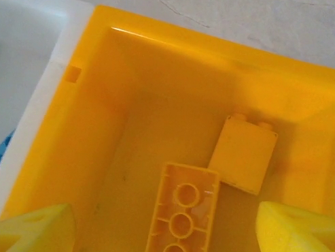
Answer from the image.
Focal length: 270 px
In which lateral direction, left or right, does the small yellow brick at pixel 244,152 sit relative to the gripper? right
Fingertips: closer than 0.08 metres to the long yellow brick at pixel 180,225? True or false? True.
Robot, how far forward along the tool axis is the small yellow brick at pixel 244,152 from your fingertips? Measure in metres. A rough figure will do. 0.06
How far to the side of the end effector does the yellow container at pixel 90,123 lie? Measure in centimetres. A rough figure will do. 4 left
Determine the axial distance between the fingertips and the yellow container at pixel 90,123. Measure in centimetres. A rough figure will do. 4
